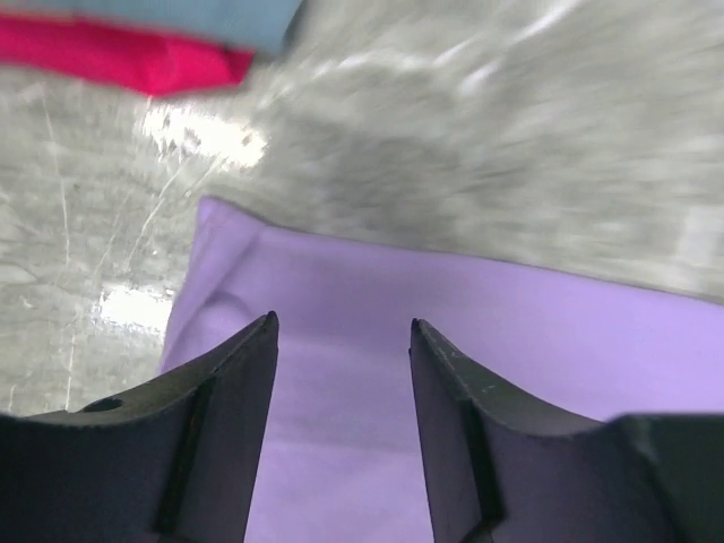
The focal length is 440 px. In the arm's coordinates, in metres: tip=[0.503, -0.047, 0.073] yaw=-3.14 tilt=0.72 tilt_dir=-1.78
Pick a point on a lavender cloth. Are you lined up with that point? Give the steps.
Lavender cloth: pixel (604, 350)
Where the gripper would land, going straight down: (326, 291)
Gap right in the picture ≈ 0.146 m
Gap up in the picture ≈ -0.036 m
Picture right, in the arm's axes = (cos(yaw), sin(yaw)) = (cos(-3.14), sin(-3.14)) = (-1.000, -0.002)
Picture up, in the arm's axes = (-sin(yaw), cos(yaw)) = (0.002, -1.000)
Move = gap right × picture right + gap up × picture up = 0.146 × (-1.000, -0.002) + (-0.036) × (0.002, -1.000) = (-0.146, 0.036) m
New position = tip + move = (0.503, -0.047) + (-0.146, 0.036) = (0.357, -0.011) m
Length of the move = √((-0.146)² + 0.036²) = 0.150 m
Lined up (within 0.02 m)? 0.150 ≥ 0.02, so no
